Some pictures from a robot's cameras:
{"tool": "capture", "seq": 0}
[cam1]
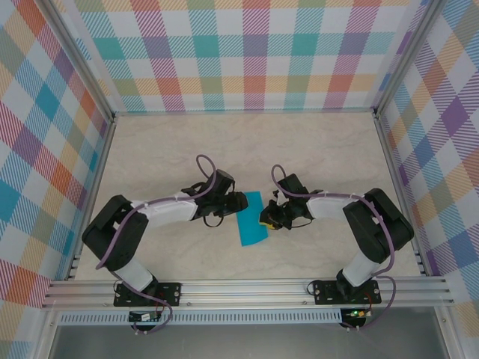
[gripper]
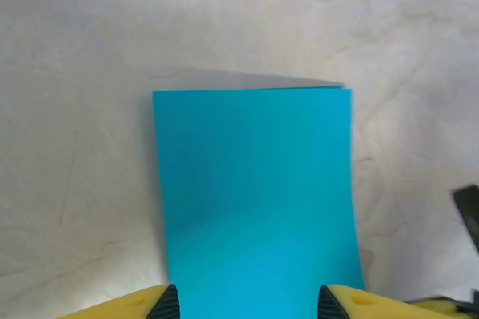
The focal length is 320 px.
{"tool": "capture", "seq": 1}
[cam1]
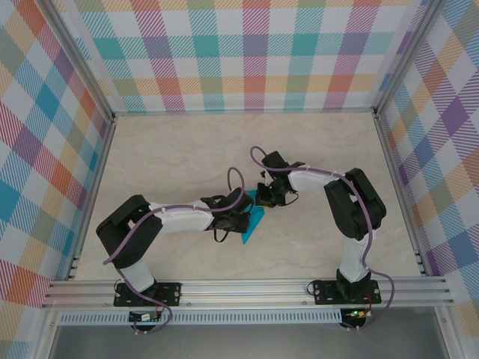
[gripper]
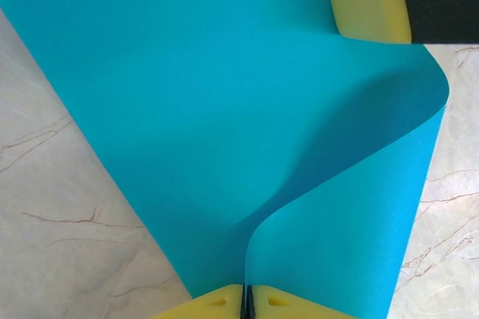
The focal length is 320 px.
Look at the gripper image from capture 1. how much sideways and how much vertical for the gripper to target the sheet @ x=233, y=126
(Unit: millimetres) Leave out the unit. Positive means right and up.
[-4, 47]

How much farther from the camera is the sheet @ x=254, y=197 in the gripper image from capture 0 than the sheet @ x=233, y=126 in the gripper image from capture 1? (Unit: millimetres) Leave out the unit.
42

